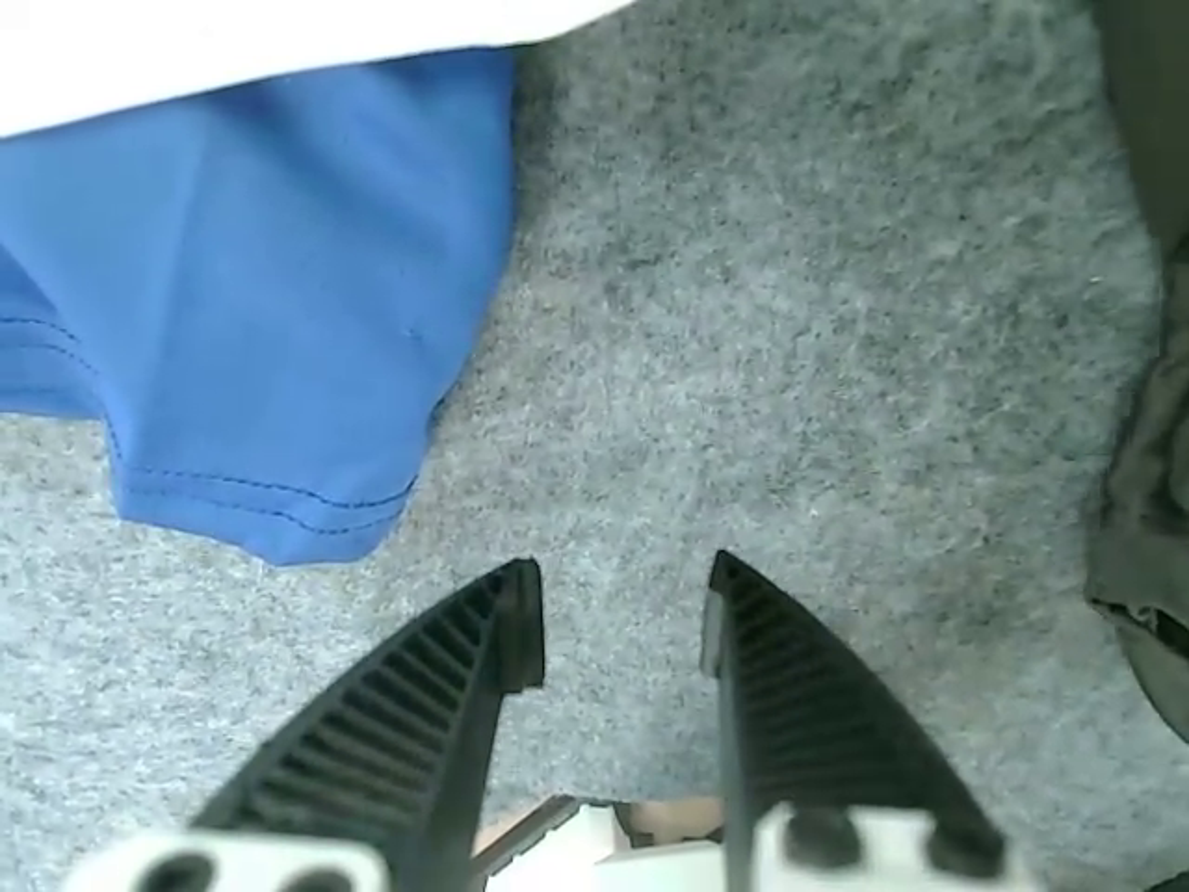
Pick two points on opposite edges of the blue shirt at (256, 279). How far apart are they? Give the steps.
True size ≈ 8.1 cm
Edge pixels: (256, 84), (256, 554)
Size in pixels = 554 - 84 = 470 px
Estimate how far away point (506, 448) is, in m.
0.19
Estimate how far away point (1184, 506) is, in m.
0.18
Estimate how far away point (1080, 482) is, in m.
0.20
